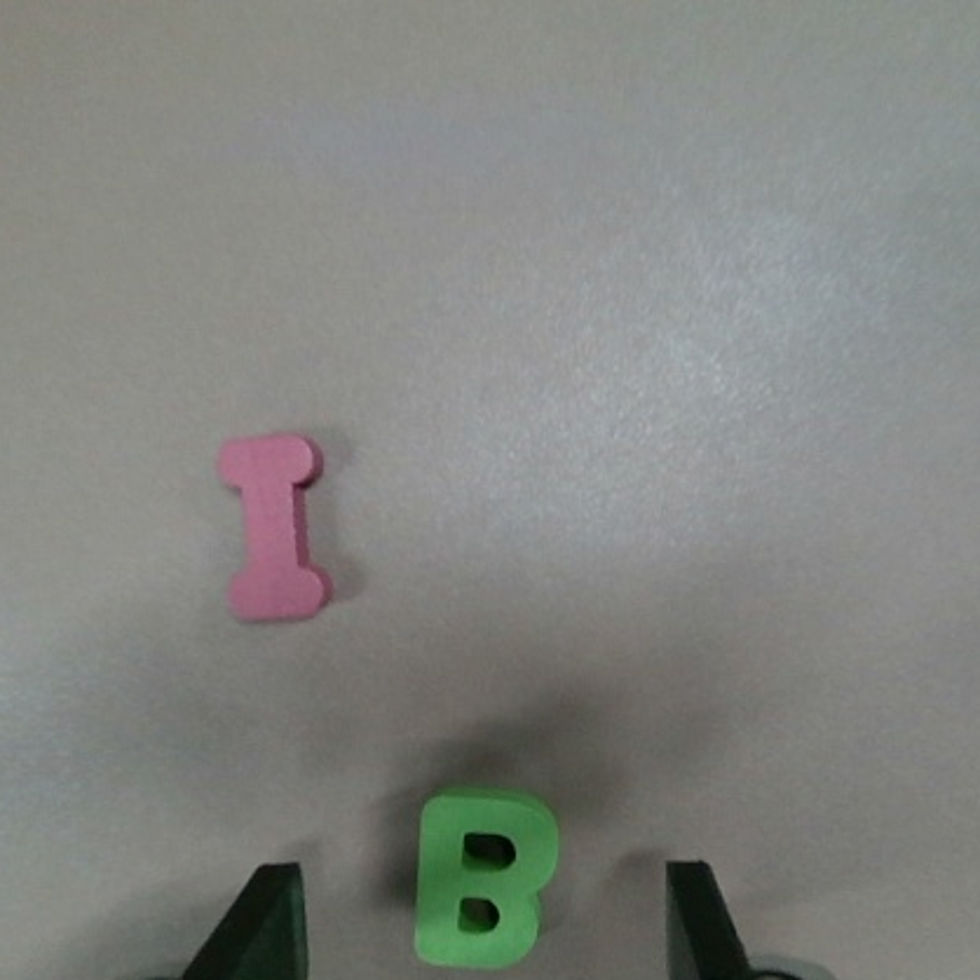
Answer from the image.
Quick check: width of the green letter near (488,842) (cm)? 2.3 centimetres
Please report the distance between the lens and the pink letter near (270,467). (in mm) 158 millimetres.
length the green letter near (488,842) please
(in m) 0.032 metres, roughly.
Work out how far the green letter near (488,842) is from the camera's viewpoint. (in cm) The depth is 16.7 centimetres.
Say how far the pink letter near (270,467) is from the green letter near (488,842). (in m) Roughly 0.078 metres.
